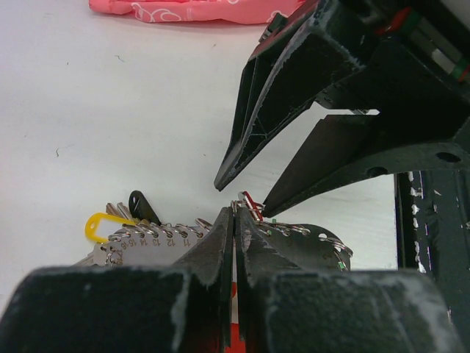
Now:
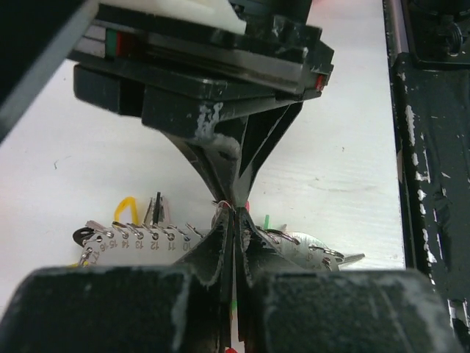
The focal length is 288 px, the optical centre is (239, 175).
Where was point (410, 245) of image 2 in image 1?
[402, 256]
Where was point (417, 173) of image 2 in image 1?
[412, 188]
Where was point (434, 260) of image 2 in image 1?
[424, 271]
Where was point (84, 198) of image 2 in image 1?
[87, 189]
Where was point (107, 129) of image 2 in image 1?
[112, 121]
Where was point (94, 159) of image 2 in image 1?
[98, 150]
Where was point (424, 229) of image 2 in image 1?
[416, 241]
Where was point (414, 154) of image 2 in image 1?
[410, 171]
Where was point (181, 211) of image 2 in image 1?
[187, 209]
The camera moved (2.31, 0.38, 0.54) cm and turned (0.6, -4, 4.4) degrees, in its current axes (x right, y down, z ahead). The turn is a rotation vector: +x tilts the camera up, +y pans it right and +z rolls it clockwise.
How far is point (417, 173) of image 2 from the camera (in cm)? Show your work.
Same point in image 1: (412, 188)
Lens distortion: small
Corrected for the turn = (412, 188) rotated by (-0.6, 4, -4.4) degrees = (441, 177)
Parallax in x = 441 - 417 = 24 px
Pixels from centre = 441 - 239 = 202 px
Depth = (focal length · move right - pixels from centre · move ahead) / parallax = (288 · 2.31 - 202 · 0.54) / 24 = (665.28 - 109.08) / 24 = 556.2 / 24 = 23.2 cm
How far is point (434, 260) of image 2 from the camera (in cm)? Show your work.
Same point in image 1: (424, 271)
Lens distortion: small
Corrected for the turn = (424, 271) rotated by (-0.6, 4, -4.4) degrees = (462, 263)
Parallax in x = 462 - 434 = 28 px
Pixels from centre = 462 - 239 = 223 px
Depth = (focal length · move right - pixels from centre · move ahead) / parallax = (288 · 2.31 - 223 · 0.54) / 28 = (665.28 - 120.42) / 28 = 544.86 / 28 = 19.5 cm
